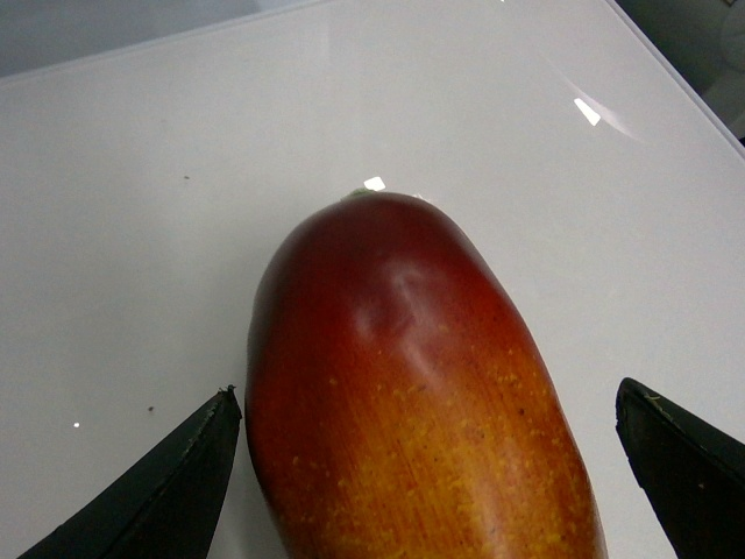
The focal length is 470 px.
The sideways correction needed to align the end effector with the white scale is 0.091 m to the left.
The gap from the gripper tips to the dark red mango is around 0.029 m.
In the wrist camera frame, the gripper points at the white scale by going up.
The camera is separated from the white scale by 0.159 m.
